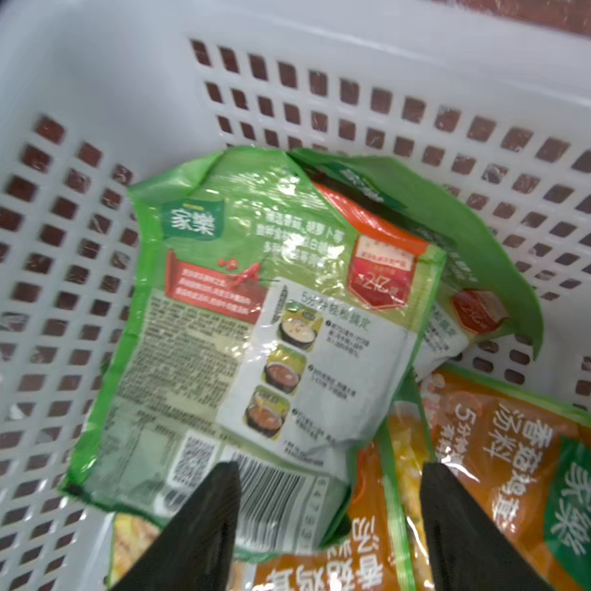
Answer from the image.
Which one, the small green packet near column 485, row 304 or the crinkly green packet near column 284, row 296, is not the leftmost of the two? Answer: the small green packet
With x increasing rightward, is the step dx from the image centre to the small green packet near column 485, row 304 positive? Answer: yes
